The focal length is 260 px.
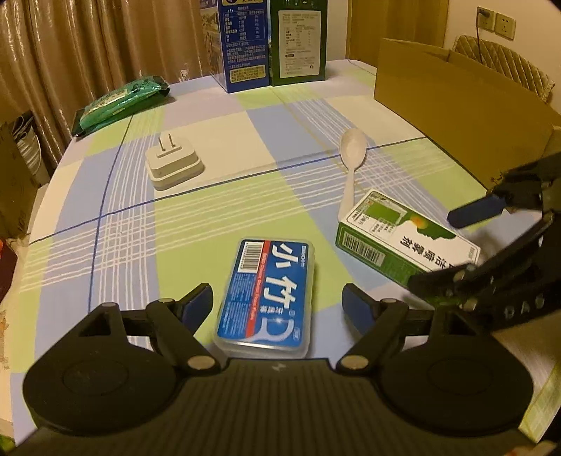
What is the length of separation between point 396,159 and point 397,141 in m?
0.051

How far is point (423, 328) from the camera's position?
8.5cm

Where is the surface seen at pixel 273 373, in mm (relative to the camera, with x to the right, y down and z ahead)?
(-1, 37, 57)

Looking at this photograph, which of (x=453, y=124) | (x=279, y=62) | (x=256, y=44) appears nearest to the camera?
(x=453, y=124)

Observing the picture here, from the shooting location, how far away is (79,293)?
18.2 centimetres

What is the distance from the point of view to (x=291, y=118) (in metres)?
0.379

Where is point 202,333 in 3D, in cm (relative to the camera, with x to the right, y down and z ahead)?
(-5.3, 7.6, 16.5)

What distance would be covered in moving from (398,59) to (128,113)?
0.509 metres

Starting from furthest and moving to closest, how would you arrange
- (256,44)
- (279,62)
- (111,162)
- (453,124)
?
(279,62) → (256,44) → (111,162) → (453,124)

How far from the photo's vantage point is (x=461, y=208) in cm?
17.5

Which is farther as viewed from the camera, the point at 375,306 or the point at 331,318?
the point at 331,318

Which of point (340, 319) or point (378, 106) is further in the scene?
point (378, 106)

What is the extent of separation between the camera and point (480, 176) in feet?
0.876

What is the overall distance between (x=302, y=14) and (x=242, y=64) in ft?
0.516

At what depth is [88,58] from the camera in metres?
0.858

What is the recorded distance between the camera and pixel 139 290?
190mm

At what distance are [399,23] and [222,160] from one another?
31.78 inches

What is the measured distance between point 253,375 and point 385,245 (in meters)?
0.147

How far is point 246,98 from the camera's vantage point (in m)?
0.444

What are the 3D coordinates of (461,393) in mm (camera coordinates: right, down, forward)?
(43, 40, 40)

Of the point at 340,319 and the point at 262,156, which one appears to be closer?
the point at 340,319

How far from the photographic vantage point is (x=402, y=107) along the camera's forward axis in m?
0.376

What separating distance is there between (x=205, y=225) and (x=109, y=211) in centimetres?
12.6
